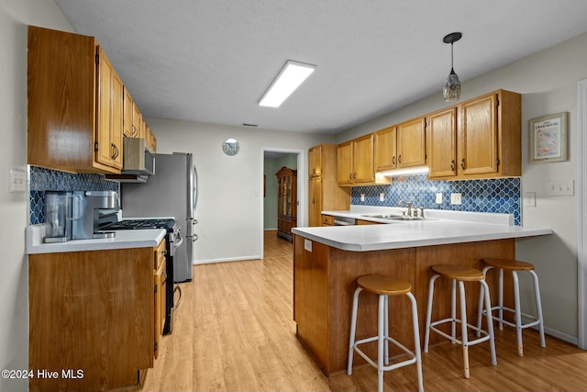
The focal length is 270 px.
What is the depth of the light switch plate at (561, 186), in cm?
219.5
